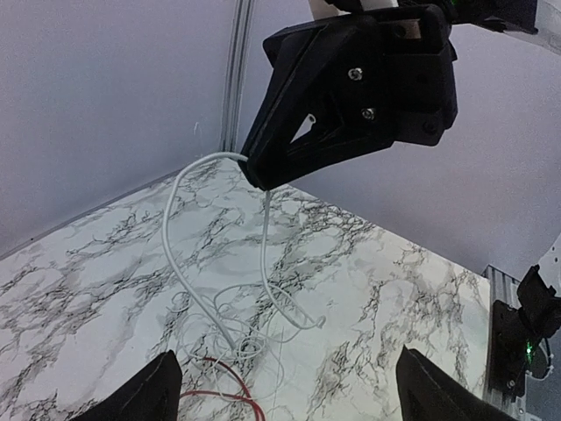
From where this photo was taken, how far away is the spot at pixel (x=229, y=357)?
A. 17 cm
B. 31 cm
B
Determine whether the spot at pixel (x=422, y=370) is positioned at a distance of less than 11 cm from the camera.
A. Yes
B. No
A
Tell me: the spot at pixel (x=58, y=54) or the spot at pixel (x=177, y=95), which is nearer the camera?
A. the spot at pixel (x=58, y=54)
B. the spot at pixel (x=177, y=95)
A
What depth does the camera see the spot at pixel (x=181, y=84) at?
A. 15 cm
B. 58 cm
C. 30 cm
B
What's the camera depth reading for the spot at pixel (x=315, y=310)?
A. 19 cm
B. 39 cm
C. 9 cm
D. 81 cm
B
